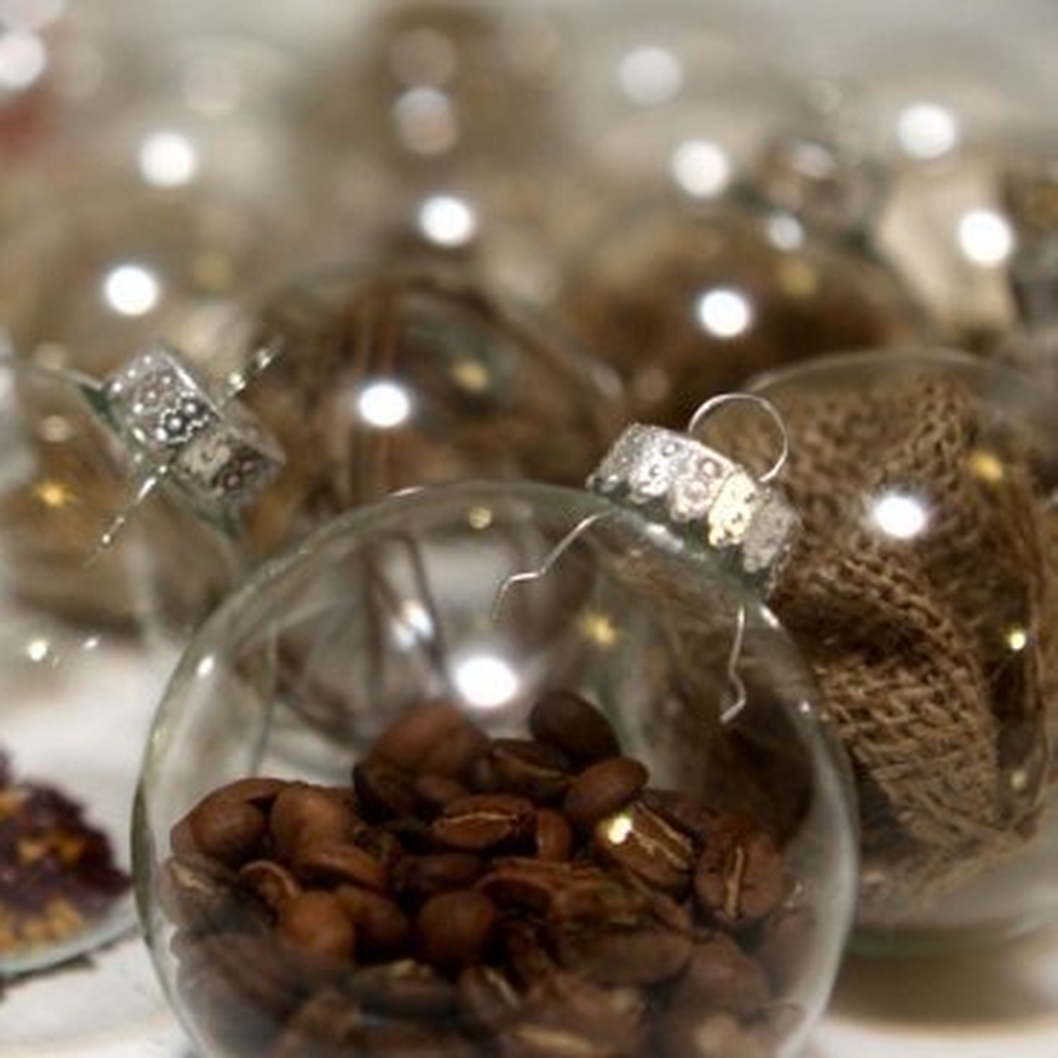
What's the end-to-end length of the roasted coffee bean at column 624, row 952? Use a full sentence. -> From one end to the other, the roasted coffee bean at column 624, row 952 is roughly 1.2 cm.
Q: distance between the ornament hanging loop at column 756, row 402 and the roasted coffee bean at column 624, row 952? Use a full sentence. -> In the real scene, the ornament hanging loop at column 756, row 402 and the roasted coffee bean at column 624, row 952 are separated by 6.3 cm, point to point.
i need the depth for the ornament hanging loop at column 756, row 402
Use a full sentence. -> The ornament hanging loop at column 756, row 402 appears at a camera distance of 30.2 cm.
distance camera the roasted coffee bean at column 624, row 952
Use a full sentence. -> In this image, the depth of the roasted coffee bean at column 624, row 952 is roughly 26.7 cm.
